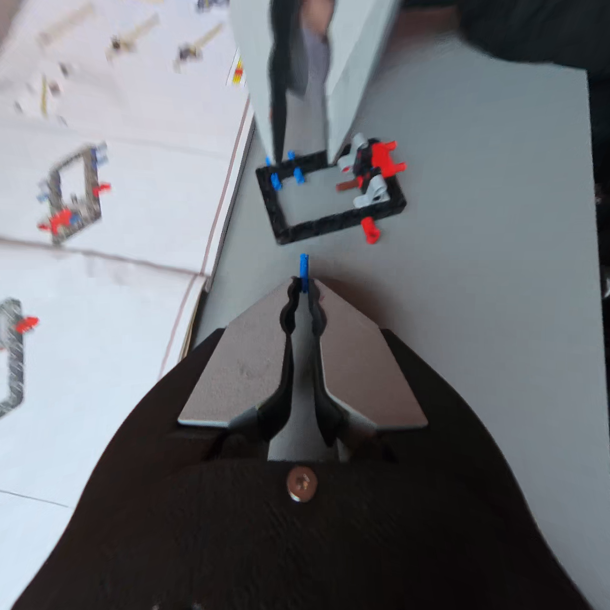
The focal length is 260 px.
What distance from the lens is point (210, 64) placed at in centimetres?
19.4

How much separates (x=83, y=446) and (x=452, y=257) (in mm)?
237

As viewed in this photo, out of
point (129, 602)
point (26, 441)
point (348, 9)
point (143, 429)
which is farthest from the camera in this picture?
point (26, 441)

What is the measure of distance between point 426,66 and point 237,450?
0.957ft

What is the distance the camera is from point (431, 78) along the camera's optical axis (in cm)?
20.3

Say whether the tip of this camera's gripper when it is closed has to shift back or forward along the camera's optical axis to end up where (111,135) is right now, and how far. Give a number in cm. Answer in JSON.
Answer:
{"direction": "forward", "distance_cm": 2.2}

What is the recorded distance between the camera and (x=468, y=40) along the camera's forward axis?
21.3 centimetres

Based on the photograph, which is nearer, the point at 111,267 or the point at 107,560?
the point at 107,560

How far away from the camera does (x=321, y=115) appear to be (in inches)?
7.50

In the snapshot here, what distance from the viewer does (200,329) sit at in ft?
0.49

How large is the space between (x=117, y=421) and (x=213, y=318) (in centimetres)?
7.0

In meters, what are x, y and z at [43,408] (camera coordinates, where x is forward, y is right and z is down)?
(0.133, -0.136, 0.054)

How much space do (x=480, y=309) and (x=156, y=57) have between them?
29.5 cm

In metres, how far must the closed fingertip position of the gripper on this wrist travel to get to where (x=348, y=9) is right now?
0.11

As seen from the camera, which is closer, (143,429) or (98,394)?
(143,429)

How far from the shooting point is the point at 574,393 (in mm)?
151

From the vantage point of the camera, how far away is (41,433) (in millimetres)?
131

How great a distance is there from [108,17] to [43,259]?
0.681 feet

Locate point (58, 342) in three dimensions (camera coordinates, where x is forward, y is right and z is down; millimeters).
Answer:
(139, -134, 21)

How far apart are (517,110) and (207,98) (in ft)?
0.78

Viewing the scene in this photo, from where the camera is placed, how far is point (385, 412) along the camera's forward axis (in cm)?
6.7

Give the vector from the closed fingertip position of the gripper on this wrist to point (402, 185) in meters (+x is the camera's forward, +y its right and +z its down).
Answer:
(0.027, 0.069, -0.069)

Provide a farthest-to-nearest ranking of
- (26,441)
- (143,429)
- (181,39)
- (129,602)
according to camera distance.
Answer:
(181,39) → (26,441) → (143,429) → (129,602)

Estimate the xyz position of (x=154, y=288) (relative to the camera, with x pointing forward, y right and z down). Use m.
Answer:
(0.145, -0.085, -0.009)

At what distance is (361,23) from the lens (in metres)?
0.10

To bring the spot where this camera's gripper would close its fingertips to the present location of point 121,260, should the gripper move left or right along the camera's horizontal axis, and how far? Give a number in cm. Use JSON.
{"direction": "left", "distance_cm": 10.7}

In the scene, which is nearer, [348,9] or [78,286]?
[348,9]
